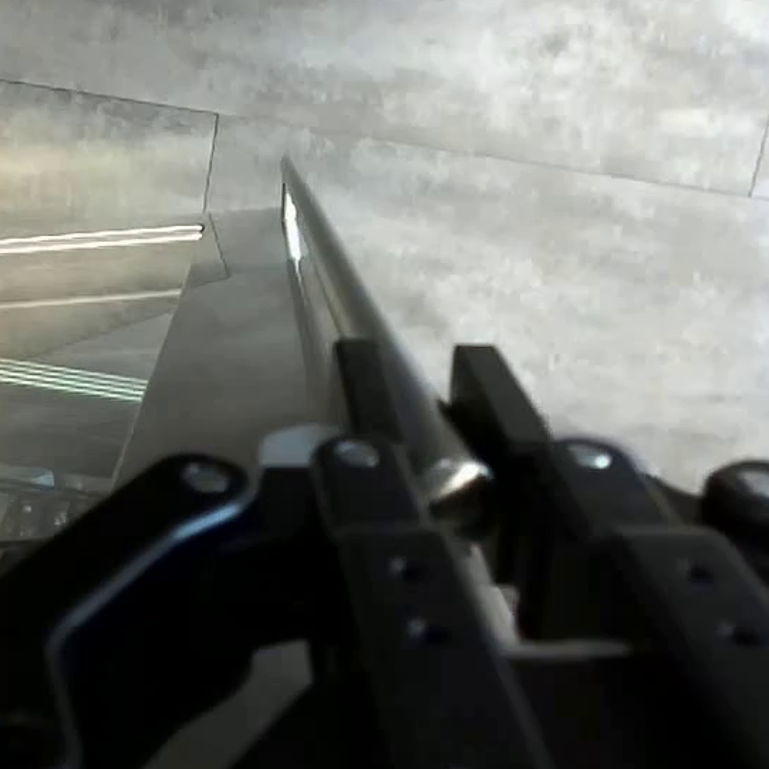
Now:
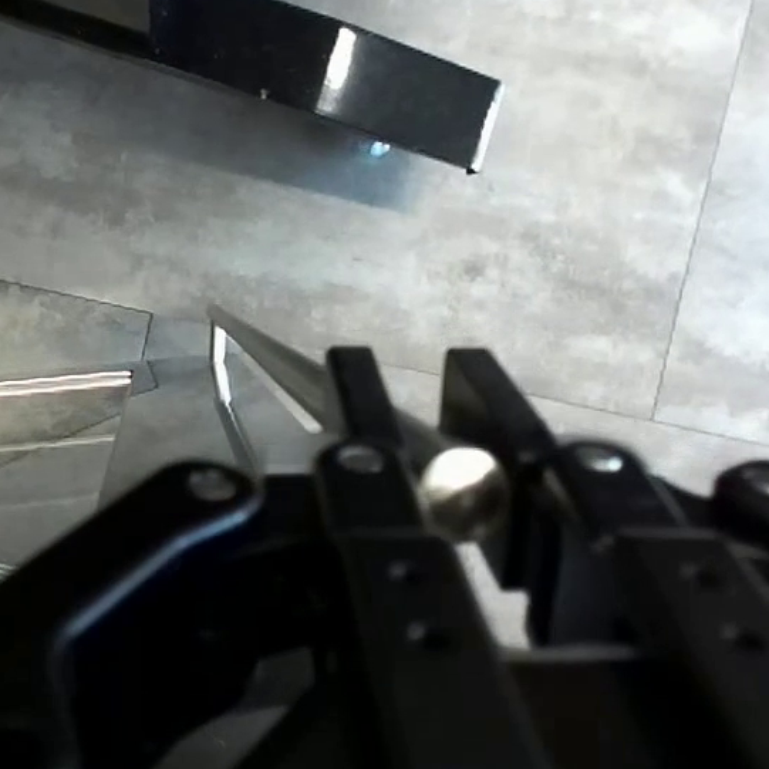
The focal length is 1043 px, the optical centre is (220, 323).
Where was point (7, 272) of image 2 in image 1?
[69, 80]
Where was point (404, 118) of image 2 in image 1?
out of view
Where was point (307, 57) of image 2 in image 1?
out of view
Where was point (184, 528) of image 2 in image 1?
on the gripper
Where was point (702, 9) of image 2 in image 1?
out of view
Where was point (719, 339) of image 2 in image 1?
out of view
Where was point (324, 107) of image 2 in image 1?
out of view
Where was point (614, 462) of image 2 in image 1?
on the gripper
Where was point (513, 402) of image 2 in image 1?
on the gripper
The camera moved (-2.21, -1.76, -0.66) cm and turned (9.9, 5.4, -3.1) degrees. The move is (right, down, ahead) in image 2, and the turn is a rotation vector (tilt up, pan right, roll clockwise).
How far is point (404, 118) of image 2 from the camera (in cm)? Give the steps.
Same point in image 1: out of view, so can't triangulate
Estimated depth ≈ 77.7 cm
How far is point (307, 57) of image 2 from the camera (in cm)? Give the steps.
Same point in image 1: out of view, so can't triangulate
Estimated depth ≈ 76.8 cm
